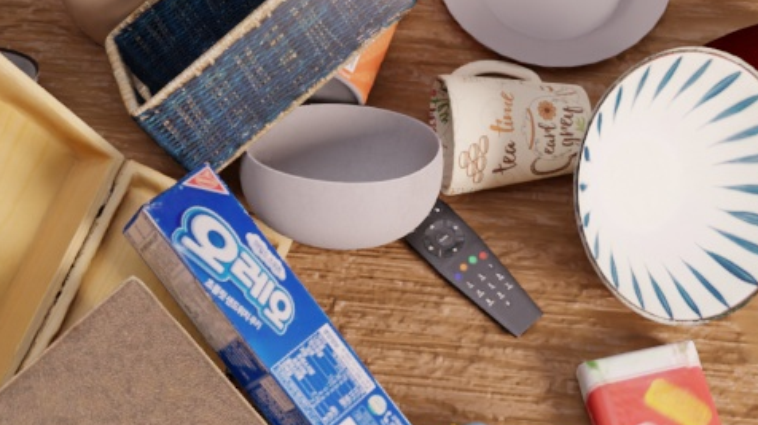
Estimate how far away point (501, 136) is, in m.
0.966
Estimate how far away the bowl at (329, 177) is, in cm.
96.2
